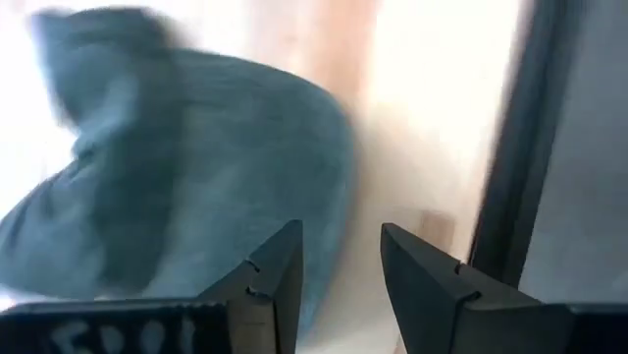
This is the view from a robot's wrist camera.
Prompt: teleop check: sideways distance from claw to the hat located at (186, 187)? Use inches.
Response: Close to 3.0 inches to the left.

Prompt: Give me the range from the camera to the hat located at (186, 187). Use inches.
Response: 6.2 inches from the camera.

